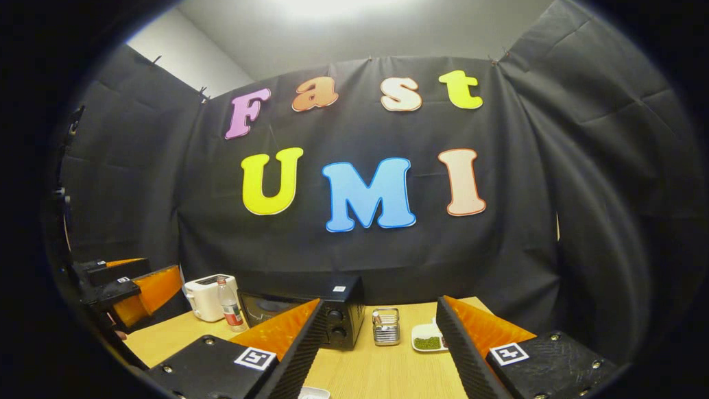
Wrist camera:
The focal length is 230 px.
Distance, the oven near <347, 317> to the point at <329, 105>? Tell me briefly.
Answer:
Roughly 96.9 cm.
Distance, the point at <463, 256> to the point at <452, 101>? Tell me briefly.
Answer:
Roughly 77.9 cm.
Distance, the point at <221, 129> to the point at <553, 173>? Tell me briefly.
Answer:
Roughly 162.4 cm.
Distance, the point at <230, 277> to the point at <514, 334>? Tell me briefly.
Answer:
Roughly 90.7 cm.
Judge whether the oven near <347, 317> lies more than 30 cm away from the camera. True or false?
Answer:
true
Tell me if the point at <329, 105> is nearer to the camera than 80 cm. True or false?
Answer:
false
Depth to the point at <553, 173>, please. Tell me briefly.
Answer:
58.7 cm.
How much larger is the depth of the point at <452, 101> than that of the point at <463, 256>? Answer in a sentence.
Answer:
It's 13.7 cm deeper.
